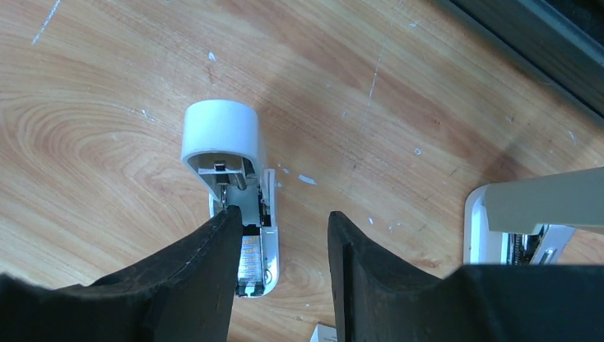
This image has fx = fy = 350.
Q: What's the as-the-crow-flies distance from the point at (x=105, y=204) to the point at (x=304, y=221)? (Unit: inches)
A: 4 in or so.
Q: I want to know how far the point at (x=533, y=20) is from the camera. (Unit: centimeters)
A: Its depth is about 11 cm.
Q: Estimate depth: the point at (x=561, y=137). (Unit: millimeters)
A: The point at (x=561, y=137) sits about 169 mm away.
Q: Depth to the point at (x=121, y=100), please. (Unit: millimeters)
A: I'd estimate 157 mm.
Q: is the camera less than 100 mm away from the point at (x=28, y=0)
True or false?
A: false
